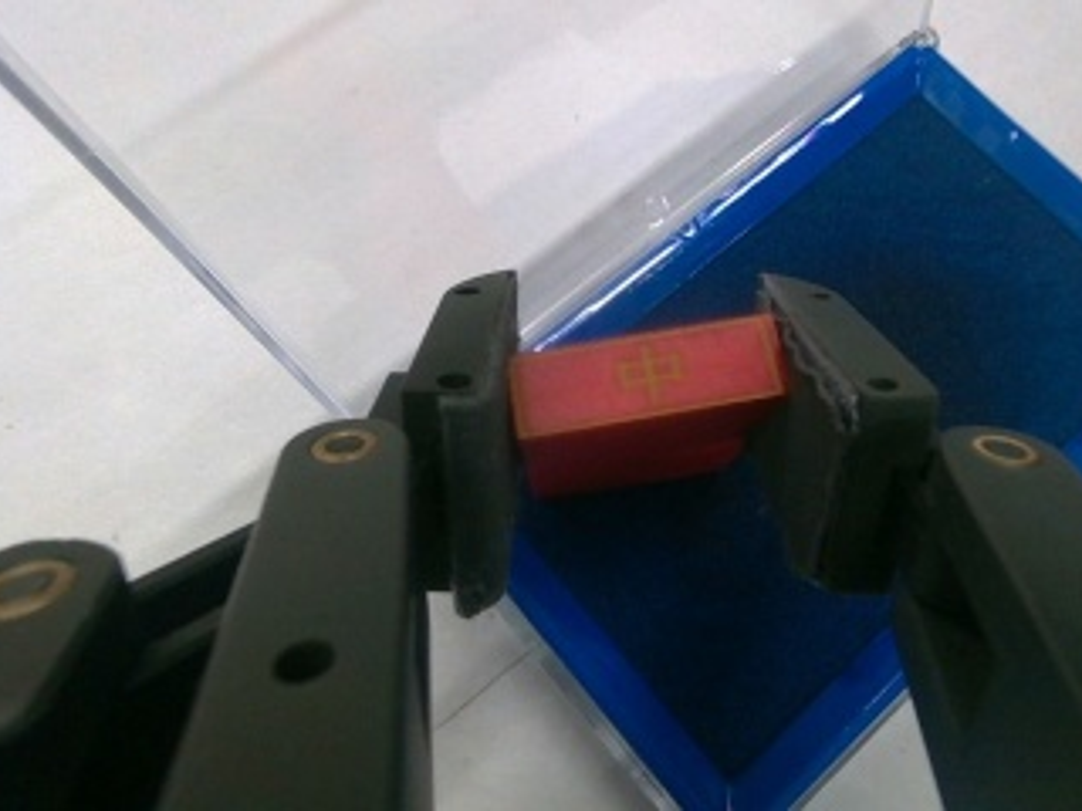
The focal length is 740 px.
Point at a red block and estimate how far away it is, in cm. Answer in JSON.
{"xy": [647, 397], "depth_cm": 7.9}
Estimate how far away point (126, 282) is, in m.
0.148
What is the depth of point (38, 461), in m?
0.138
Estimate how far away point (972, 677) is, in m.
0.066
